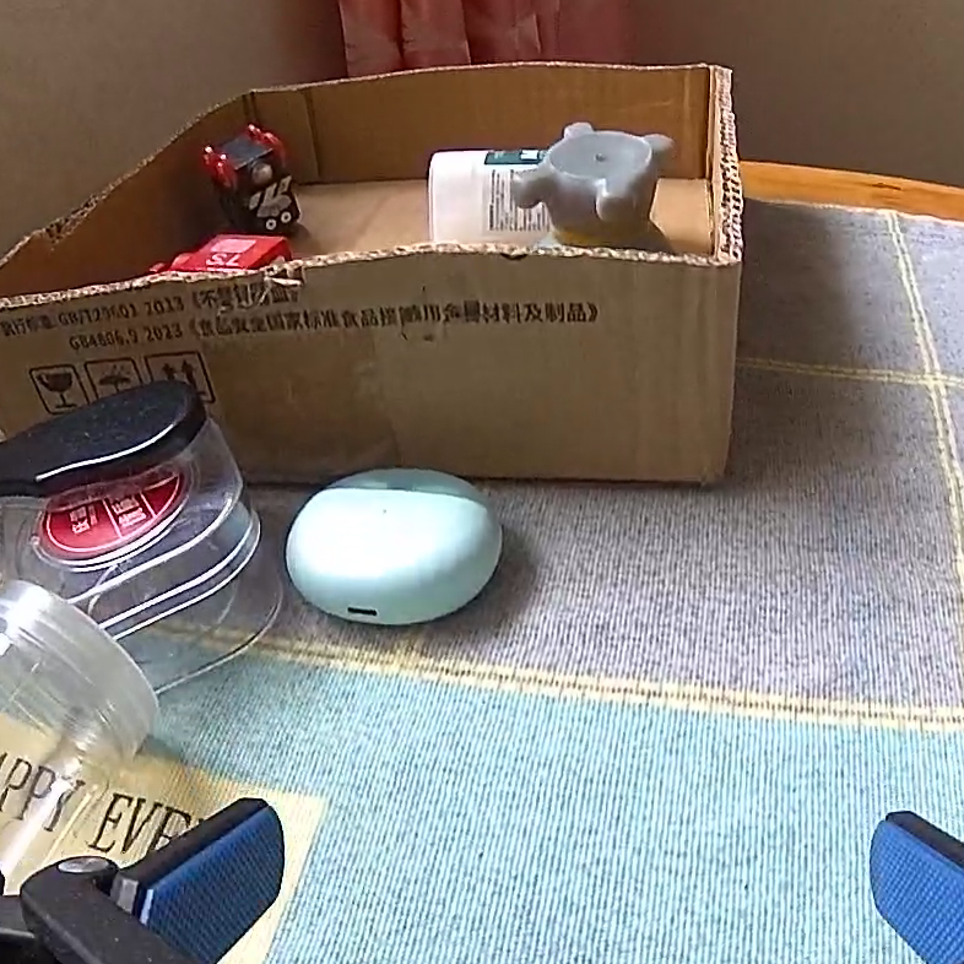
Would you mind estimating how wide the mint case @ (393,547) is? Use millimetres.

About 59 millimetres

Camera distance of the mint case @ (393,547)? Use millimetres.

About 236 millimetres

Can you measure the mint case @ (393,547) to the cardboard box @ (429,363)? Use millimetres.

About 54 millimetres

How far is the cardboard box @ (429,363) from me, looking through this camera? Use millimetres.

About 248 millimetres

